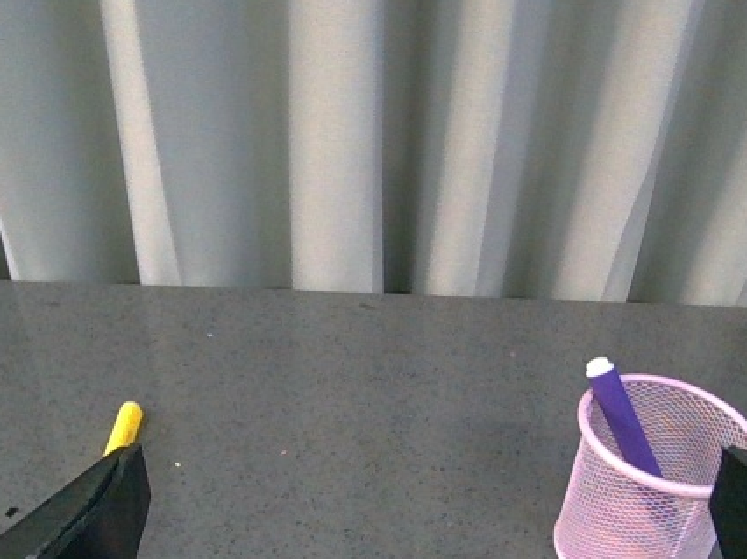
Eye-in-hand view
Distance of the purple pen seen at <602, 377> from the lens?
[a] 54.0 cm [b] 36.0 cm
[b] 36.0 cm
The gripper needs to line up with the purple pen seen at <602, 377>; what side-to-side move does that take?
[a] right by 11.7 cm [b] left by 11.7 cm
[a] right by 11.7 cm
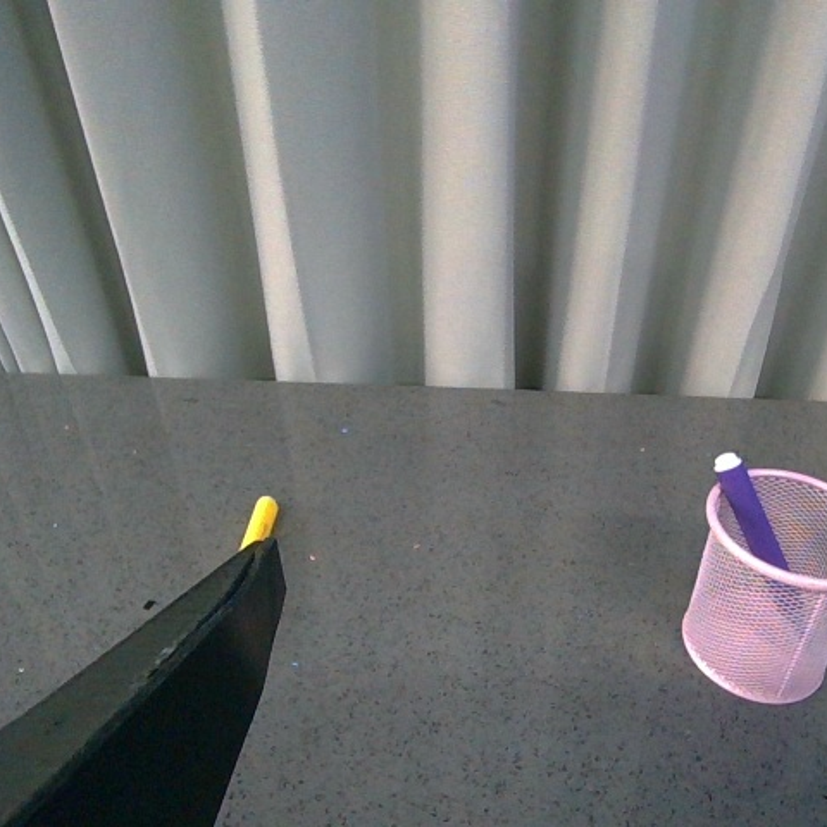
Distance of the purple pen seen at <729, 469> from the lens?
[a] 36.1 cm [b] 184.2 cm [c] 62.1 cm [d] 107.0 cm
[a] 36.1 cm
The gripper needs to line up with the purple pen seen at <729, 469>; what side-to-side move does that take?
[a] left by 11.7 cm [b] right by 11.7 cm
[b] right by 11.7 cm
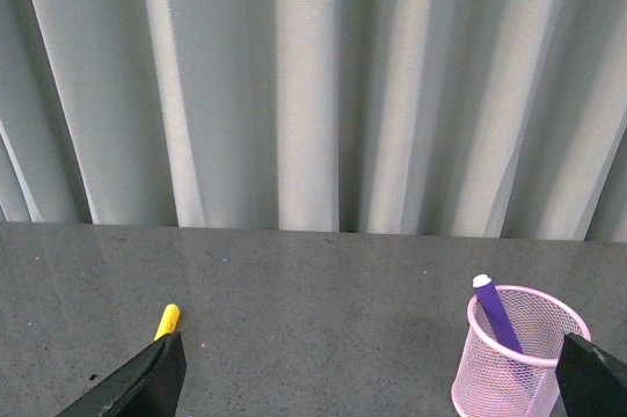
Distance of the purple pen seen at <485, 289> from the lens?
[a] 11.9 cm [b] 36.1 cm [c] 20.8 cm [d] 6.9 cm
[b] 36.1 cm
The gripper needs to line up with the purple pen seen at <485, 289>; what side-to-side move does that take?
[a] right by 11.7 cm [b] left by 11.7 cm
[a] right by 11.7 cm
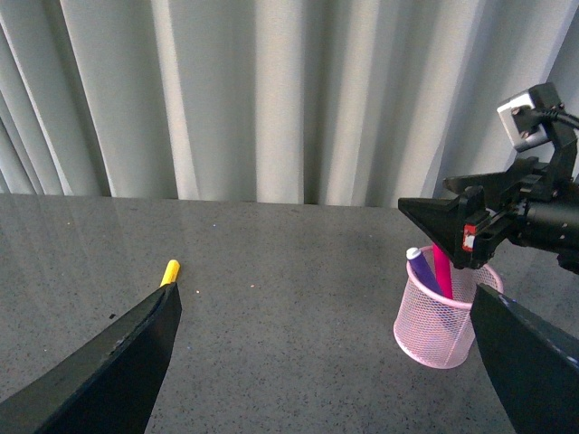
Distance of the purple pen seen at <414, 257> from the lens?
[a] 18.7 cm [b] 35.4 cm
[b] 35.4 cm
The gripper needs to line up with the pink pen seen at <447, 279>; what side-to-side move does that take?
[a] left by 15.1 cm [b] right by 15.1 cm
[b] right by 15.1 cm
